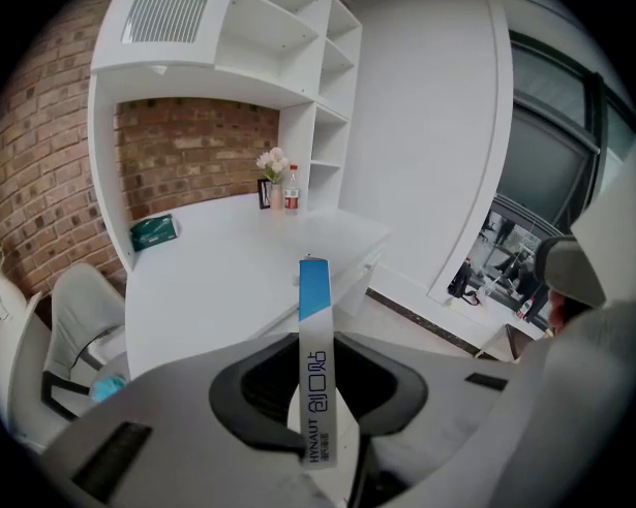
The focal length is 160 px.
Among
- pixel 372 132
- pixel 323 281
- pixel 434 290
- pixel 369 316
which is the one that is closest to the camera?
pixel 323 281

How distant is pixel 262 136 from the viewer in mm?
679

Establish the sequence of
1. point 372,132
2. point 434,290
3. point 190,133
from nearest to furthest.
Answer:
point 190,133, point 372,132, point 434,290

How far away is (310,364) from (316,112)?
0.874 meters

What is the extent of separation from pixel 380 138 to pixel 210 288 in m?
1.221

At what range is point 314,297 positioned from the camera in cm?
10.3

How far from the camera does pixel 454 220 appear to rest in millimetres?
784

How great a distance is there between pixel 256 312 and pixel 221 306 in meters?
0.074

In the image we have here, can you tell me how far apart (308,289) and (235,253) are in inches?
15.54

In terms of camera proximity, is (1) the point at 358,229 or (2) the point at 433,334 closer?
(1) the point at 358,229

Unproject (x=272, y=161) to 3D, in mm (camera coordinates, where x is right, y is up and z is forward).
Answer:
(-193, 398, 595)

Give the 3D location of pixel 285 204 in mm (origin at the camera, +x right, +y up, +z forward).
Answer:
(-149, 229, 697)

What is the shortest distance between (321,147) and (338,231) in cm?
60.3

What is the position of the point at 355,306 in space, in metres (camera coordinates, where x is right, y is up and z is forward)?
(0.285, -0.400, 1.148)

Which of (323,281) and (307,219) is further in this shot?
(307,219)

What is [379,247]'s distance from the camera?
707 mm

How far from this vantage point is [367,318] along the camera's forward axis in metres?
1.224

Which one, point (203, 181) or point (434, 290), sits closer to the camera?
point (203, 181)

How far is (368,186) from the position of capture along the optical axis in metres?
1.060

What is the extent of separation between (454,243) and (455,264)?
14.9 centimetres

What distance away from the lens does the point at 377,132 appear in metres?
0.860

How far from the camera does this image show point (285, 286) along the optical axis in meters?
0.342

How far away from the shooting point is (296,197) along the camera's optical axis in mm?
685
